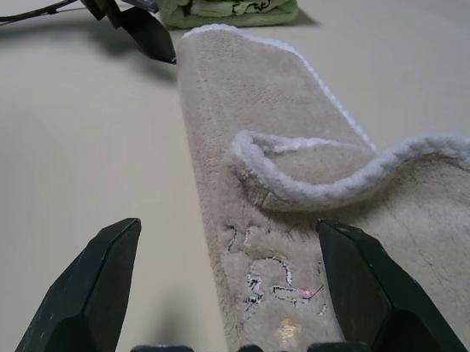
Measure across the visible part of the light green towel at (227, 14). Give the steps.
Actual size ≈ 15.7 cm
Endpoints: (160, 14), (296, 14)
Apparent size = 296 − 160 = 136 px
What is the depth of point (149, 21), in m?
0.31
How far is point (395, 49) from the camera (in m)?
0.40
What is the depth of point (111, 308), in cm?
9.5
